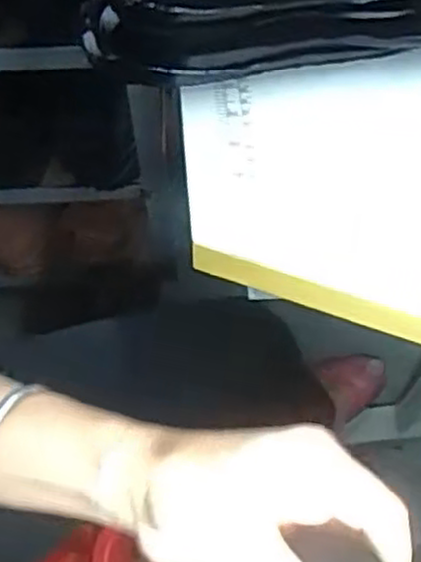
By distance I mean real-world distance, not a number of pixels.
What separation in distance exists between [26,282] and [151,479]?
92.7 centimetres

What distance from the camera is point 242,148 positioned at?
1.660ft

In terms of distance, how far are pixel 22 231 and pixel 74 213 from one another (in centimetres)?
9.0

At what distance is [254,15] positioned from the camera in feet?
1.50

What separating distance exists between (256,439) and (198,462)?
0.99 inches

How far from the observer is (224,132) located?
1.679 feet

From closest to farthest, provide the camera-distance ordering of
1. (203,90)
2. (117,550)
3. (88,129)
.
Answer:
(203,90)
(88,129)
(117,550)

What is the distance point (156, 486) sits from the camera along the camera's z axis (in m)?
0.29

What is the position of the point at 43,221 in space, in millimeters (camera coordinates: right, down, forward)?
(-264, -93, 1157)

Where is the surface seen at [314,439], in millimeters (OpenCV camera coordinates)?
(42, 64, 297)

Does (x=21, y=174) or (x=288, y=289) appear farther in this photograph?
(x=21, y=174)

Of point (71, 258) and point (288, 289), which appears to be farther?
point (71, 258)

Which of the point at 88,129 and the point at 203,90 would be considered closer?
the point at 203,90

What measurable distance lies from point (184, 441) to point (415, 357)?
2.033 feet

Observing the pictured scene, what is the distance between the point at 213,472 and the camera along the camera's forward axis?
0.965ft

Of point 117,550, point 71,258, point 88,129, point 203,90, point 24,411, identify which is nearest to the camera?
point 24,411

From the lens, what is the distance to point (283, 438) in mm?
298

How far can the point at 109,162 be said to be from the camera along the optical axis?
909mm

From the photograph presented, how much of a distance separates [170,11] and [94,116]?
423mm

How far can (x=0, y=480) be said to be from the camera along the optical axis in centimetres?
34.1

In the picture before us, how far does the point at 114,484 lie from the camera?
311mm

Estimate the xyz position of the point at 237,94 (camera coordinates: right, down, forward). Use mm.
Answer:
(20, -136, 532)

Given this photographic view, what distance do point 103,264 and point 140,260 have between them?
0.198 feet
